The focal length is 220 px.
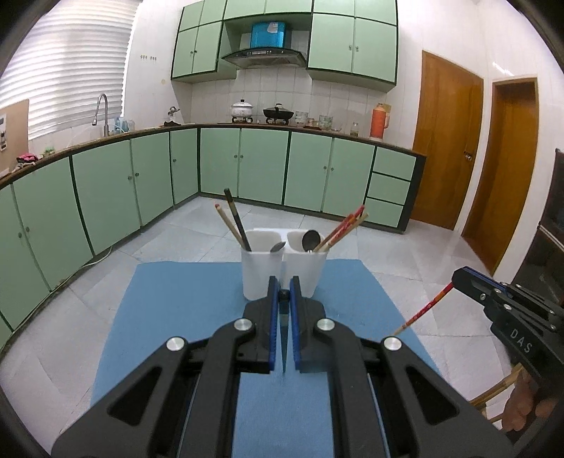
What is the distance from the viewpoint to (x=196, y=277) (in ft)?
1.431

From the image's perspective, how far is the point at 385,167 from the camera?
1626 mm

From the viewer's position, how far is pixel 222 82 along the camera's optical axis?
2.079m

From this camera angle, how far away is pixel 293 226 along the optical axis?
180.0cm

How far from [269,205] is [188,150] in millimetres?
963

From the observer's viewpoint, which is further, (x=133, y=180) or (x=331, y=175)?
(x=331, y=175)

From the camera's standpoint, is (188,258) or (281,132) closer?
(188,258)

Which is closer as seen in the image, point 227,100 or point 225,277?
point 225,277

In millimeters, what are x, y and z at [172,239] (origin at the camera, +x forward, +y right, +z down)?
(1436, -807, 55)

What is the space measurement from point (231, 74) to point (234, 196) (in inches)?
55.92

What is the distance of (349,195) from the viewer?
182.2cm

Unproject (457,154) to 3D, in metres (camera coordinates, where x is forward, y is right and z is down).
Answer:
(1.770, 1.984, -0.892)

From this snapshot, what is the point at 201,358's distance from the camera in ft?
0.211

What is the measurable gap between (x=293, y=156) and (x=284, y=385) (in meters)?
1.773

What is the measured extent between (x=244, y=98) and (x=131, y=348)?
2.553 meters

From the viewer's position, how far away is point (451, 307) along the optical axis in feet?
3.391

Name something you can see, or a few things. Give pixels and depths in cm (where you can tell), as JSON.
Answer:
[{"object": "red-and-wood chopstick", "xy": [423, 311]}, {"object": "blue mat", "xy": [183, 317], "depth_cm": 33.9}, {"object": "white two-cup utensil holder", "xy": [259, 271], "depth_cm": 36.0}, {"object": "wooden chair", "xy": [498, 389]}, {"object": "black chopstick", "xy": [282, 338]}]

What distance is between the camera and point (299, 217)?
1967 millimetres
